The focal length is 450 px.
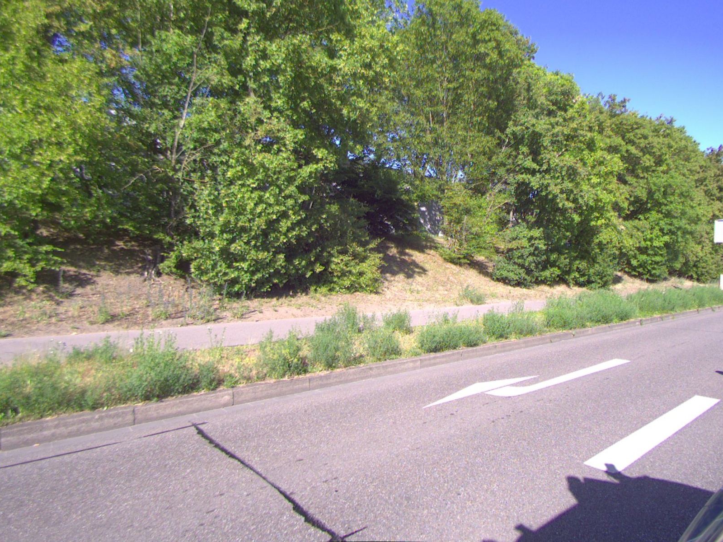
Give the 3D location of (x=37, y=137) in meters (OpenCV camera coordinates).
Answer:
(-5.91, -2.35, 8.34)

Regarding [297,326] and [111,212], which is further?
[111,212]

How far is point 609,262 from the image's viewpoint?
21128 mm

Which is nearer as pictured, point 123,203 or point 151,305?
point 151,305

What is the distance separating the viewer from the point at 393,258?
656 inches

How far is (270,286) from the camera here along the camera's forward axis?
11741mm

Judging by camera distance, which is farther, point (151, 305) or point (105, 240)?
point (105, 240)

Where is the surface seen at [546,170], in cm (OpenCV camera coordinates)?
(757, -398, 1810)

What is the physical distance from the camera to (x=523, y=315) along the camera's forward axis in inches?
421

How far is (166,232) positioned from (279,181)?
115 inches

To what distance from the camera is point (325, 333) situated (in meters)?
7.07

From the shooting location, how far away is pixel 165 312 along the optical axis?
883 cm

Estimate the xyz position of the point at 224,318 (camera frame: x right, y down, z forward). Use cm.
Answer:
(-286, 95, 947)

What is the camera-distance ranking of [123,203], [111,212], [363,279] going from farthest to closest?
[363,279] → [123,203] → [111,212]

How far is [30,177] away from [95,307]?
2.45 m

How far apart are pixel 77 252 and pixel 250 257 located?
4000 mm

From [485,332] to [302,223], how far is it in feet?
16.0

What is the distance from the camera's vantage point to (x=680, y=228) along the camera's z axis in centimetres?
2566

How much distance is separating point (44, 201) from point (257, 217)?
4.71 meters

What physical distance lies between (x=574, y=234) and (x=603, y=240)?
287 centimetres

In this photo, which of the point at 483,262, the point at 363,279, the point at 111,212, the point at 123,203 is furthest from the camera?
the point at 483,262

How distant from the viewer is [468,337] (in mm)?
7801

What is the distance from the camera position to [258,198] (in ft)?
33.5
